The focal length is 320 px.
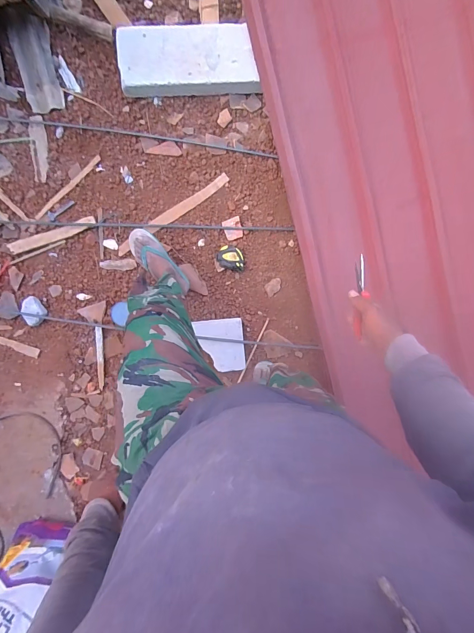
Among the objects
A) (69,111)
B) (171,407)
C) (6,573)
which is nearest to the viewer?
(171,407)

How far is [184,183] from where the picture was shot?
4.175 feet

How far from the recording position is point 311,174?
123.3 centimetres

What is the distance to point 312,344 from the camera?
1.321 meters

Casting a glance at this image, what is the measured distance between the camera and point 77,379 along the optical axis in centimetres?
131.7

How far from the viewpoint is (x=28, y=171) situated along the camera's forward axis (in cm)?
128.5

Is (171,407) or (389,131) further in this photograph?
(389,131)

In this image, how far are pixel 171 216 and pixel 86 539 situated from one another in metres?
1.092

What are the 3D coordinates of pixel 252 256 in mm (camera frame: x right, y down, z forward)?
(62, -244, 1291)

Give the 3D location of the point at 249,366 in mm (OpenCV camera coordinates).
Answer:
(49, 205, 1309)

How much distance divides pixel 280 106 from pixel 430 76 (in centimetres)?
57.1

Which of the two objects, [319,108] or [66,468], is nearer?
[319,108]

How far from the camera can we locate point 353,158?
1196mm

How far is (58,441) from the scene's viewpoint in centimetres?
131.6

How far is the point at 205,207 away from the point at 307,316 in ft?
1.994

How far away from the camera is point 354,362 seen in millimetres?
1210

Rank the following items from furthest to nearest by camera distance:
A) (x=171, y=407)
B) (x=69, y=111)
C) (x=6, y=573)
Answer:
(x=69, y=111) → (x=6, y=573) → (x=171, y=407)

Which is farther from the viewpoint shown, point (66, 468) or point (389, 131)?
point (66, 468)

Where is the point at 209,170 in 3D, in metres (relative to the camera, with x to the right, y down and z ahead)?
(-0.107, -0.579, 1.260)

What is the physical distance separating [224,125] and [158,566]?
1386 mm

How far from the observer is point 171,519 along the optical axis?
0.247 metres

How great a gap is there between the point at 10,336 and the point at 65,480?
63.4cm

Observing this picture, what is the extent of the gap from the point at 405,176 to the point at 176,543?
4.575 ft
